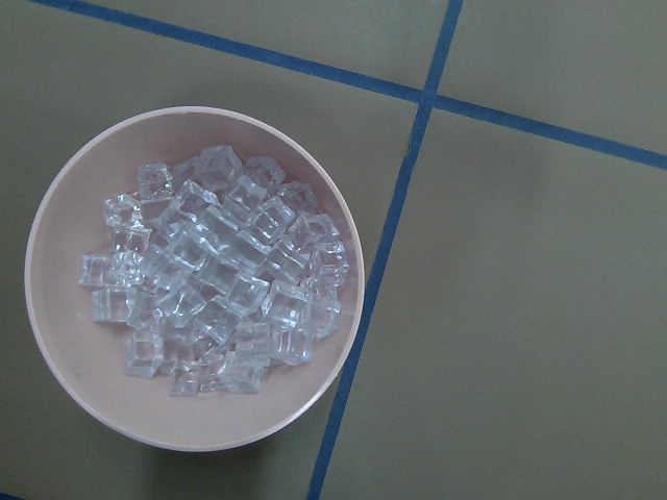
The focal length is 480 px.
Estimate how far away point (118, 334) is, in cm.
33.8
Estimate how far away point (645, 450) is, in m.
0.365
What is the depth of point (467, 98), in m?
0.363
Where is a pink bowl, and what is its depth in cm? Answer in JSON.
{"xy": [81, 349], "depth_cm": 31.4}
